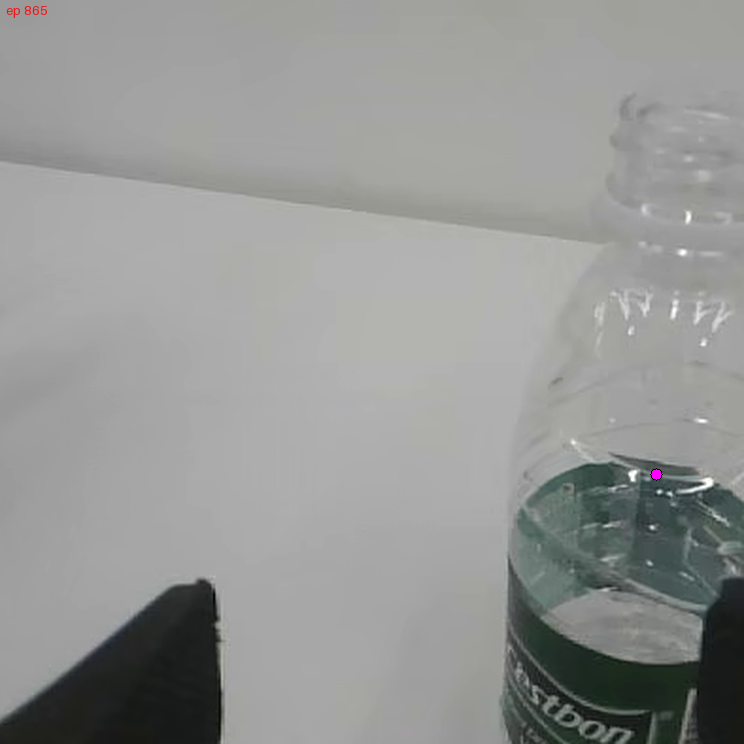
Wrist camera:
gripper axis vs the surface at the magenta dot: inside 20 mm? No
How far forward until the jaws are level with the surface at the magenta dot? 46 mm
